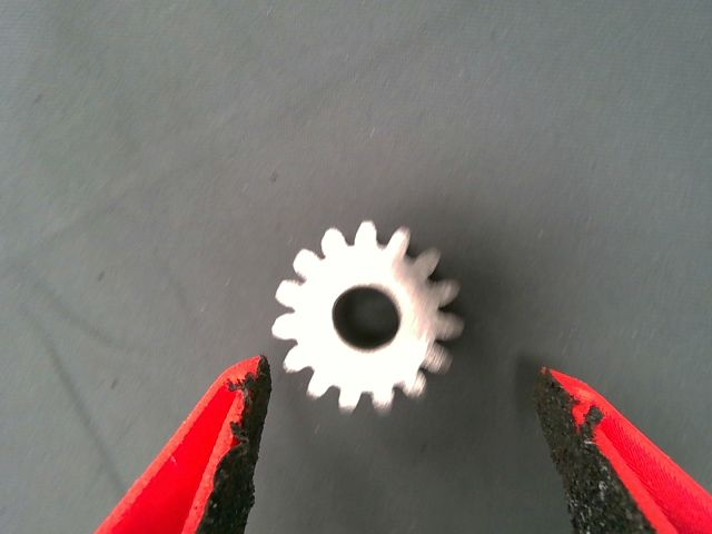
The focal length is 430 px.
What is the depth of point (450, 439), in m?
0.116
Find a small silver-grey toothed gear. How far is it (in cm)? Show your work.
Location: (364, 264)
Edges: (367, 221), (367, 393)
Size in the image = 393 − 221 = 172 px
Real size ≈ 3.8 cm
Distance from the camera = focal length × real size ÷ size in the image = 430 × 3.8 ÷ 172 = 9.5 cm
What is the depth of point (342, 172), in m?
0.119
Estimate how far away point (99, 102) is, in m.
0.126
